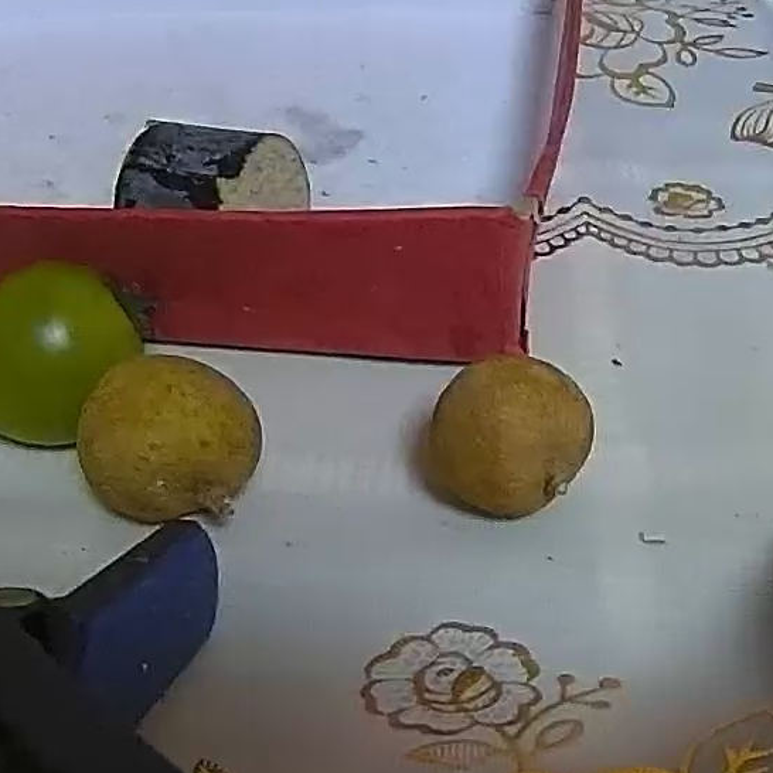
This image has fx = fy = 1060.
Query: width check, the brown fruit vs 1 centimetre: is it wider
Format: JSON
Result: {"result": true}
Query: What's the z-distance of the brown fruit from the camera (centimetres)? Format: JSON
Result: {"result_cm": 16.4}
